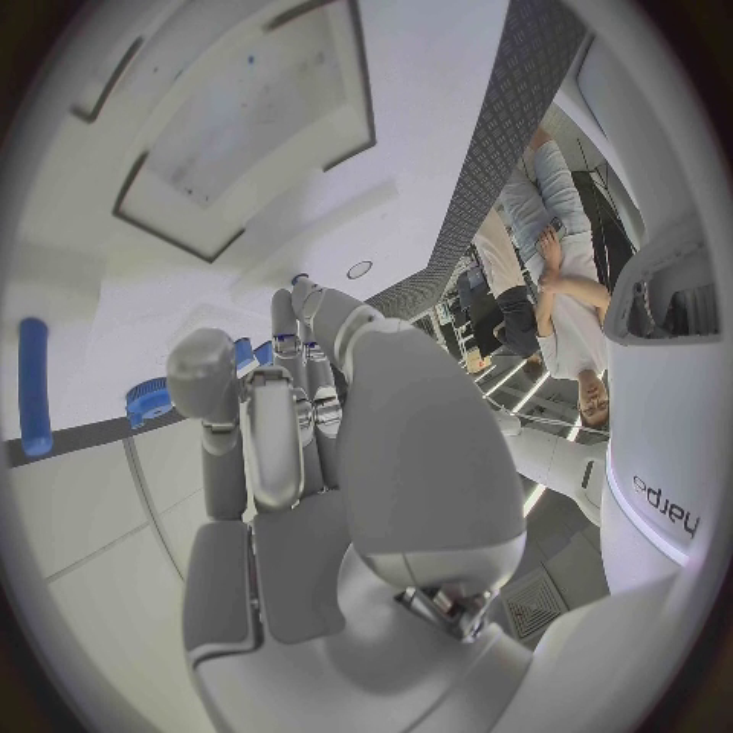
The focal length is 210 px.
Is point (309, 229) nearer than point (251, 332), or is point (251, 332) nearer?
point (309, 229)

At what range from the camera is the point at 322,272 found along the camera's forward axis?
14.1 cm

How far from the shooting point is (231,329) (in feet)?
0.467

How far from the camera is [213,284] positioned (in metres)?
0.093

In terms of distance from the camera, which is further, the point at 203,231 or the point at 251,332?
the point at 251,332

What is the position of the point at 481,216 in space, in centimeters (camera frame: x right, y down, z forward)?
(13.0, -12.7, 17.3)

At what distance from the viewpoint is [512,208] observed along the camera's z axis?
642mm

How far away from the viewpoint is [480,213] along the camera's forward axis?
0.544 feet

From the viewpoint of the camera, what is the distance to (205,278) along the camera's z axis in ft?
0.282

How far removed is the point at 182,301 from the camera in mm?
88

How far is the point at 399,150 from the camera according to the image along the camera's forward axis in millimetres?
76

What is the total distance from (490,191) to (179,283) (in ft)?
0.767

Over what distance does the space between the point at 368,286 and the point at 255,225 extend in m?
0.147

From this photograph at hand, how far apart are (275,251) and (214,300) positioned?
0.048 meters

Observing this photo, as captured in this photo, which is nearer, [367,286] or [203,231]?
[203,231]

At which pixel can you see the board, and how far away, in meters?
(231,199), 0.047 meters

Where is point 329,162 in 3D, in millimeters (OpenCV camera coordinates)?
(-10, -51, 52)

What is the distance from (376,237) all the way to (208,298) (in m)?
0.116
